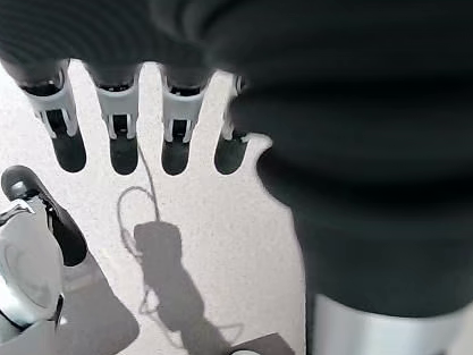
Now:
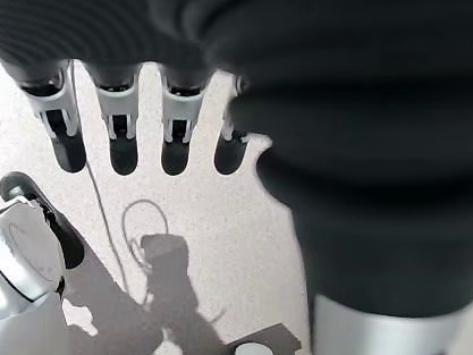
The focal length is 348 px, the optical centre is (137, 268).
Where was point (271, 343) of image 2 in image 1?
[266, 352]
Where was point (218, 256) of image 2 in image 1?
[220, 263]
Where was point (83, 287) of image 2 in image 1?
[82, 286]
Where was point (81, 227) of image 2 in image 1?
[84, 225]
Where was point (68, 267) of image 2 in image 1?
[69, 264]
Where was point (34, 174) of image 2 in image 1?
[39, 168]
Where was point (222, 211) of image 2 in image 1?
[228, 217]
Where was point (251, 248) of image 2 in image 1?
[254, 257]
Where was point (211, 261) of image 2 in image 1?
[213, 267]
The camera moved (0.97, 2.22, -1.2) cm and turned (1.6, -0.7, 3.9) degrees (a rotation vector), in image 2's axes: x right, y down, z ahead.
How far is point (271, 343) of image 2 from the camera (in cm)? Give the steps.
Same point in image 1: (266, 352)
Lens distortion: small
With the camera's turn undone = (266, 352) rotated by (-1.6, 0.7, -3.9) degrees = (278, 354)
Shift in y = 354 - 343 = 11 px
Pixels from centre = 354 - 268 = 86 px
Depth = (focal length · move down - pixels from centre · move ahead) / shift = (348 · 2.22 - 86 · (-1.2)) / 11 = (772.56 - (-103.2)) / 11 = 875.76 / 11 = 79.6 cm
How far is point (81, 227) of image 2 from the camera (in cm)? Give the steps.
Same point in image 1: (84, 225)
Lens distortion: small
With the camera's turn undone = (84, 225) rotated by (-1.6, 0.7, -3.9) degrees = (86, 238)
Shift in y = 238 - 227 = 11 px
Pixels from centre = 238 - 268 = -30 px
Depth = (focal length · move down - pixels from centre · move ahead) / shift = (348 · 2.22 - (-30) · (-1.2)) / 11 = (772.56 - 36) / 11 = 736.56 / 11 = 67.0 cm
